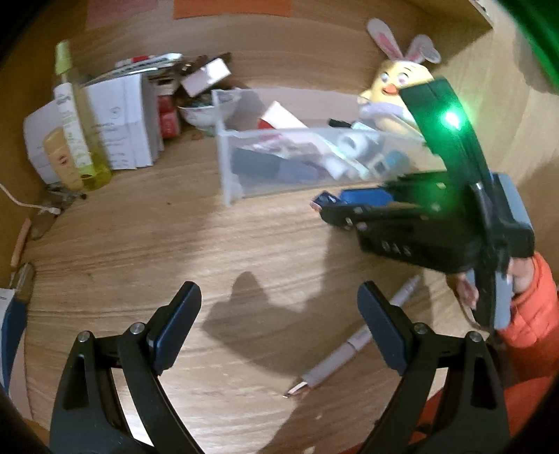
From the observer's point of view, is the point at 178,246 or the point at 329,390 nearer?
the point at 329,390

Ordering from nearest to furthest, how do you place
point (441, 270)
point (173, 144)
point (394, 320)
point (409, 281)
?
1. point (394, 320)
2. point (441, 270)
3. point (409, 281)
4. point (173, 144)

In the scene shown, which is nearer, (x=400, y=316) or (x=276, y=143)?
(x=400, y=316)

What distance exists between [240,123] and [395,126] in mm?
236

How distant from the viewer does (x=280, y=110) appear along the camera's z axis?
0.267 metres

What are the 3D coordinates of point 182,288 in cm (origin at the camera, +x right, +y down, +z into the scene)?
(-4.8, 3.1, 9.6)

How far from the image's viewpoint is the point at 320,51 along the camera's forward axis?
0.318 m

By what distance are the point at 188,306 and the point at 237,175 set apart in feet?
0.428

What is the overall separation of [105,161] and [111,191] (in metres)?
0.054

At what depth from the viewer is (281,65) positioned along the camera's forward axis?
12.94 inches

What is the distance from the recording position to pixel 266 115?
0.279 meters

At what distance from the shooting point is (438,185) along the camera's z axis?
14.5cm

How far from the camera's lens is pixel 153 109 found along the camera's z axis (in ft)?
0.726

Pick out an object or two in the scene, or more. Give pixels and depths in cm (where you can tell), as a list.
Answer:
- bowl (206, 112): 27.1 cm
- yellow plush chick (395, 80): 29.7 cm
- orange sleeve (531, 307)
- yellow-green spray bottle (73, 115)
- pale pen (349, 353): 11.7 cm
- bin (227, 168): 17.8 cm

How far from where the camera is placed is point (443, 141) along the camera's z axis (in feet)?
0.252

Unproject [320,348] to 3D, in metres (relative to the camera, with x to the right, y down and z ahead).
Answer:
(0.028, 0.083, 0.128)

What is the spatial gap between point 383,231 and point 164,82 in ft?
1.031

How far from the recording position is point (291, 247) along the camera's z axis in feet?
0.601
